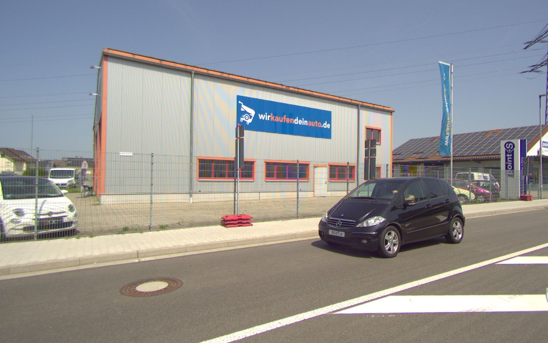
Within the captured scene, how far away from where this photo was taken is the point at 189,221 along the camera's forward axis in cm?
968

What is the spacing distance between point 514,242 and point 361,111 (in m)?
19.1

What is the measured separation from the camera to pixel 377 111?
26.1 m

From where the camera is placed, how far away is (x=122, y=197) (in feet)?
50.2

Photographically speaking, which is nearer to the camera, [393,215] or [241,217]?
[393,215]

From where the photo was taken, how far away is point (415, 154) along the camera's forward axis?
158 ft

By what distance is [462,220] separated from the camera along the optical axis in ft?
25.4

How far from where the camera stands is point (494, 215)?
12.4 metres

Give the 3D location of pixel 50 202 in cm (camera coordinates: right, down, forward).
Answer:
(-560, 75, 741)

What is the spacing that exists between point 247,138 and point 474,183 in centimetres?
1413

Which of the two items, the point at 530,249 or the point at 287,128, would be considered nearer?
the point at 530,249

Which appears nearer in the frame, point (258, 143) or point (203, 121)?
point (203, 121)

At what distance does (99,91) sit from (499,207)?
2169cm

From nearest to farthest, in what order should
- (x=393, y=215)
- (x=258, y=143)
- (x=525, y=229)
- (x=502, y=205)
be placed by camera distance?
1. (x=393, y=215)
2. (x=525, y=229)
3. (x=502, y=205)
4. (x=258, y=143)

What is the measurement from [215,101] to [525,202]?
19.1 meters

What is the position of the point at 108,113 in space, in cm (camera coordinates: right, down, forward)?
(-836, -279, 1494)

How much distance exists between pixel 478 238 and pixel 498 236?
0.70m

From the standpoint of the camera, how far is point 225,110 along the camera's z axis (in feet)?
60.4

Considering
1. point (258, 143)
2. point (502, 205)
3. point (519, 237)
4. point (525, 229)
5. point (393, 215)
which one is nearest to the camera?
point (393, 215)

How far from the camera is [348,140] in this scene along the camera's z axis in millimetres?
24182

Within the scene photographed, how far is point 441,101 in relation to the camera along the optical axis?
54.7ft

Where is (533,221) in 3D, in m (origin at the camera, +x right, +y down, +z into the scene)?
(9.06, 1.66, 10.52)

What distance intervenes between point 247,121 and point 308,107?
5.17 metres
